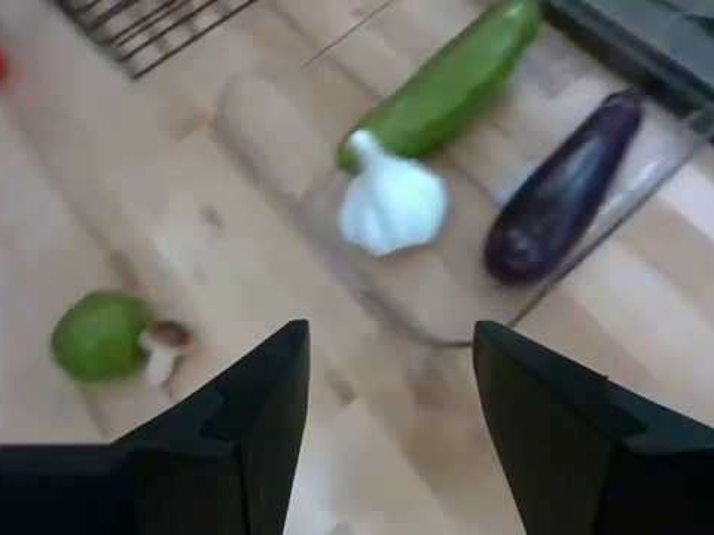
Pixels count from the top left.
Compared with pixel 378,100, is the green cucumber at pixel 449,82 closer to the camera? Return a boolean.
true
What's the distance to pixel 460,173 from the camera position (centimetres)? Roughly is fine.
The depth is 31 cm.
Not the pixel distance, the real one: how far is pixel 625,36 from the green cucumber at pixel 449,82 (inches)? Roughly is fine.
Looks like 5 in.
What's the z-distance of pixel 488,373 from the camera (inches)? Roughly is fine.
Close to 4 in.
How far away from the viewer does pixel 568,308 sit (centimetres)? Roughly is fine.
The depth is 27 cm.
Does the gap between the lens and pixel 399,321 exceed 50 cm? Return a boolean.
false
